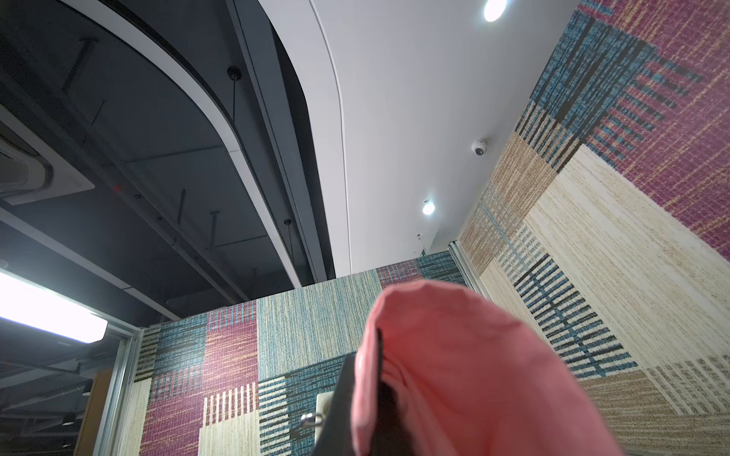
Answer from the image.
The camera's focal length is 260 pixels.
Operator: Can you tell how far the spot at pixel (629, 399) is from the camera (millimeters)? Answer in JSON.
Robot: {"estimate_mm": 451}
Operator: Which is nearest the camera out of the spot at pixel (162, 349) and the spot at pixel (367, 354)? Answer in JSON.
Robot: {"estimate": "spot at pixel (367, 354)"}
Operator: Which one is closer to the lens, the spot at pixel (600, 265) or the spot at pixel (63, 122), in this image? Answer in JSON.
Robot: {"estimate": "spot at pixel (600, 265)"}
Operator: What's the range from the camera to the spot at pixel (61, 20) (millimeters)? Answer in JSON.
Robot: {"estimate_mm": 1598}
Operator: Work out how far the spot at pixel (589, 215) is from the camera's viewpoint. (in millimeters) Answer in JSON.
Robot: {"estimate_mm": 442}
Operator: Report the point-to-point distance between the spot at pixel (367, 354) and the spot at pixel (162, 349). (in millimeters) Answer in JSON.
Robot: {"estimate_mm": 905}
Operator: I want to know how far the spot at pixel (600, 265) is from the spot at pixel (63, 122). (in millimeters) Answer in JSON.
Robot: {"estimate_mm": 2558}
